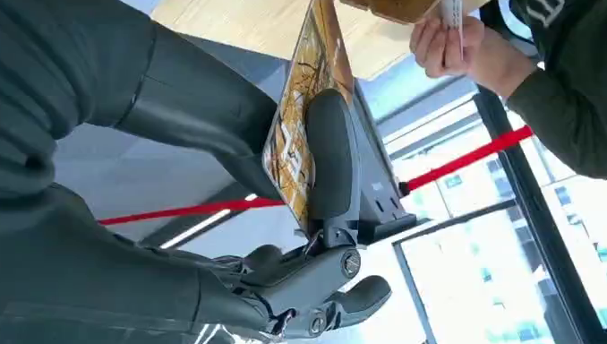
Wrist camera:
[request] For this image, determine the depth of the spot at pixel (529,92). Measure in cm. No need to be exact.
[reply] Approximately 73 centimeters.
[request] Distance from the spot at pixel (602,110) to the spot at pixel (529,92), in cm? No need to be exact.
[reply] Estimated: 13 centimeters.
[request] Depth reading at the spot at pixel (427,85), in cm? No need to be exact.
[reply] I'd say 311 centimeters.
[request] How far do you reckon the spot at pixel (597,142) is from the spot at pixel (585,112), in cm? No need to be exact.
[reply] Somewhere around 6 centimeters.
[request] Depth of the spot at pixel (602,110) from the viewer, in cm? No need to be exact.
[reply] That's 69 centimeters.
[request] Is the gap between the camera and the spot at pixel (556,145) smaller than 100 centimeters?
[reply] Yes.
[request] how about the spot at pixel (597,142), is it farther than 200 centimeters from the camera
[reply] No.
